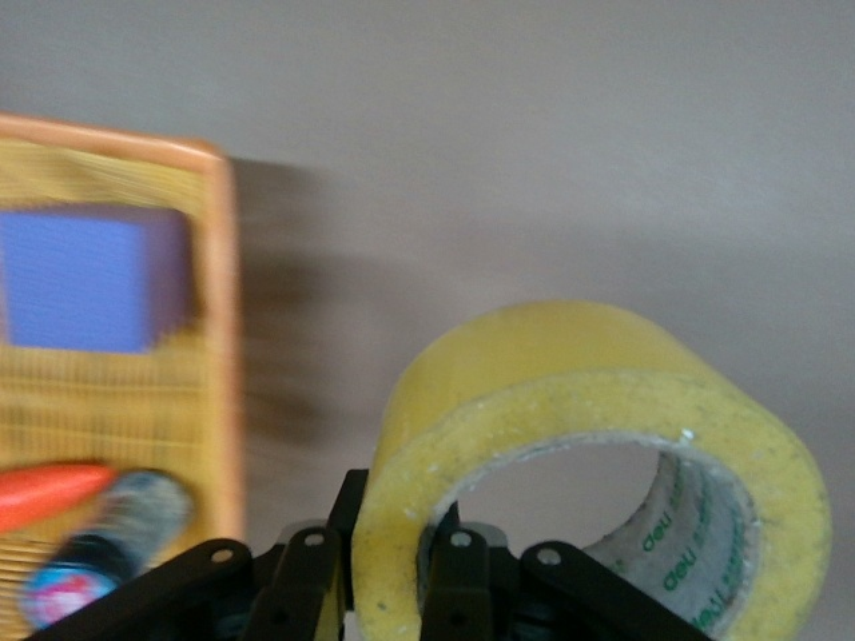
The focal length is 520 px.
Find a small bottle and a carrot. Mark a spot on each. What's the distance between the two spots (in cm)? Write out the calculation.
Small bottle: pixel (102, 546), depth ~ 25.1 cm
Carrot: pixel (47, 492), depth ~ 29.1 cm
Difference in the image plane ~ 5.9 cm
Depth difference = 29.1 - 25.1 = 4.0 cm
Straight-line distance = sqrt(difference in the image plane**2 + depth difference**2) = sqrt(5.9**2 + 4.0**2) = 7.1 cm
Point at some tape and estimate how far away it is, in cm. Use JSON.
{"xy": [589, 389], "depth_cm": 10.3}
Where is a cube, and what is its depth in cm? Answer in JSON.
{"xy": [87, 279], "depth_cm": 22.3}
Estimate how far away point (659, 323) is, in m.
0.32
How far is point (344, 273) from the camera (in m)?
0.30
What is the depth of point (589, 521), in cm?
35.4
